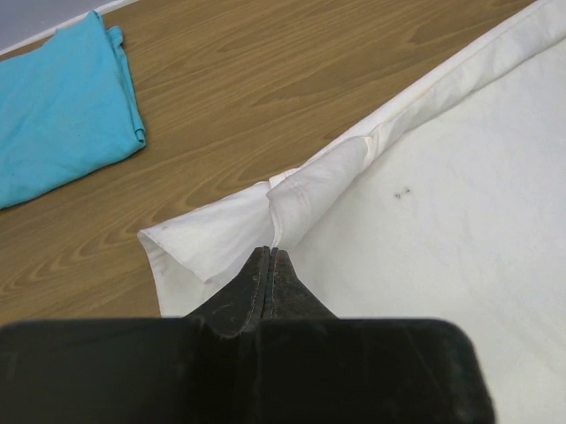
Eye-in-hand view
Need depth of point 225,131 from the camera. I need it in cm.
The camera is 36.4 cm from point 225,131.
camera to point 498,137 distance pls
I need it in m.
Close to 0.327 m.
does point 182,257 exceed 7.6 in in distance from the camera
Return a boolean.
true
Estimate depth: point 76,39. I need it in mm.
Looks like 412 mm.
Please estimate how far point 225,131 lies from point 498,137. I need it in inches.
~10.6 in
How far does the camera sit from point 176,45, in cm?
Depth: 41.7 cm.
